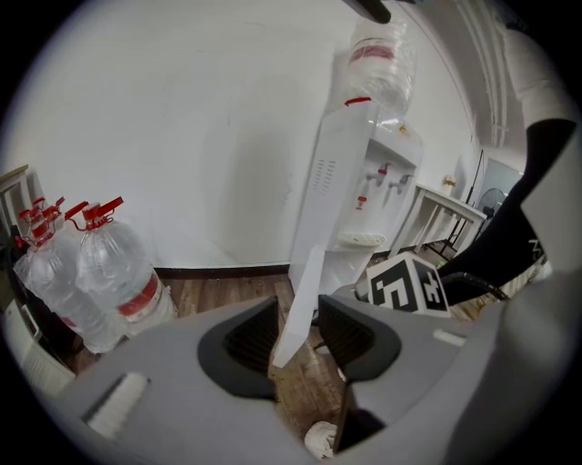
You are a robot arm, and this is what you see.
Estimate how far from the lens point x=322, y=181 is. Answer: 18.1 inches.
Pick the farther one: point x=410, y=157 or point x=231, y=160. Answer: Point x=231, y=160, it's more distant.
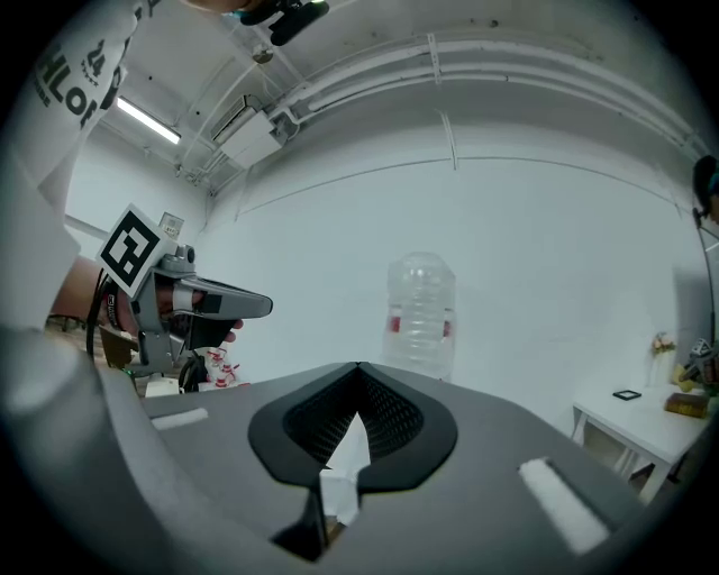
Estimate how far from the lens point x=478, y=385 is. Answer: 22.9 inches.
Pick the farther one: point x=235, y=183 or point x=308, y=352. Answer: Point x=235, y=183, it's more distant.
